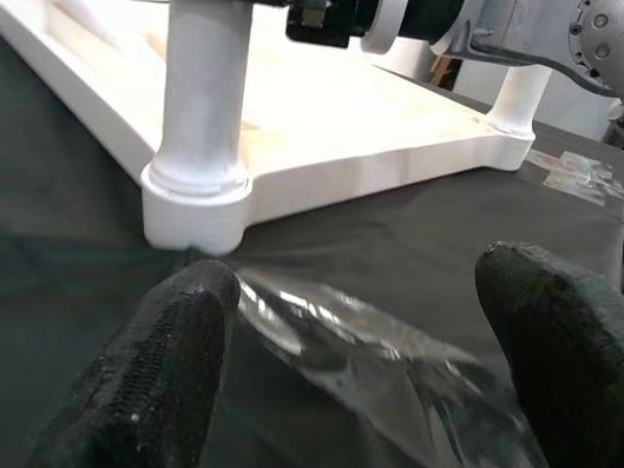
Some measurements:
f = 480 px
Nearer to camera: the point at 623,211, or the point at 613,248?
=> The point at 613,248
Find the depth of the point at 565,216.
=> Around 43.1 centimetres
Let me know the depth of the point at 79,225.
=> Around 27.8 centimetres
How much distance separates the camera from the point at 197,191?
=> Around 26.6 centimetres
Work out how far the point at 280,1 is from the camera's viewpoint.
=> Around 19.4 centimetres
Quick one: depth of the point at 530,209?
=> Around 43.2 centimetres
